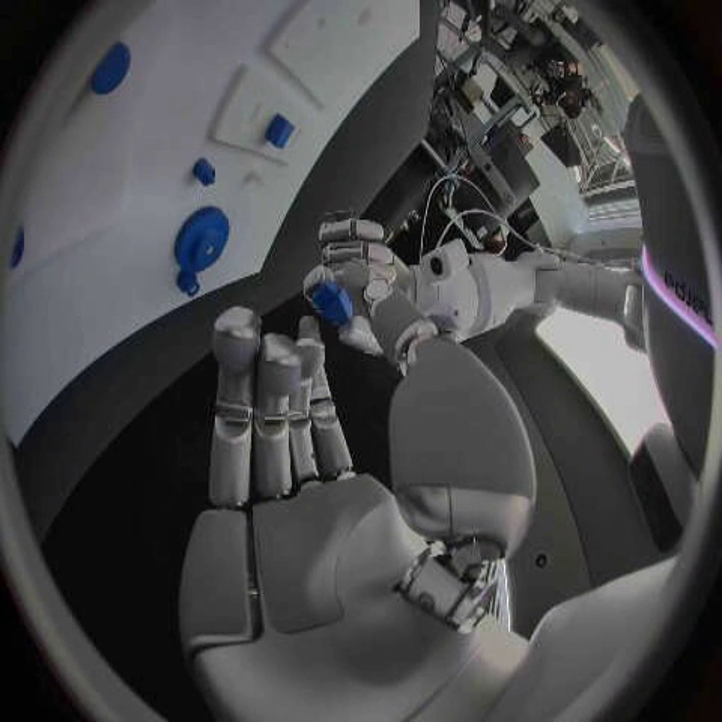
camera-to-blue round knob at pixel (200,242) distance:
0.14 m
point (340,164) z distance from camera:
0.28 m
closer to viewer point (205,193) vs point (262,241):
point (205,193)
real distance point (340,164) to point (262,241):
0.17 m
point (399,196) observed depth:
1.05 m
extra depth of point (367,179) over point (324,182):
0.14 m
